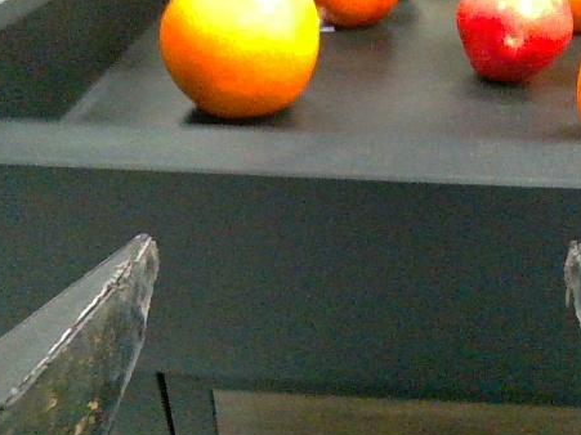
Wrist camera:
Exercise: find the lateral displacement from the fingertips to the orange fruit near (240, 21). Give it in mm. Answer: Left: 45 mm
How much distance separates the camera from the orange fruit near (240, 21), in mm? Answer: 251 mm
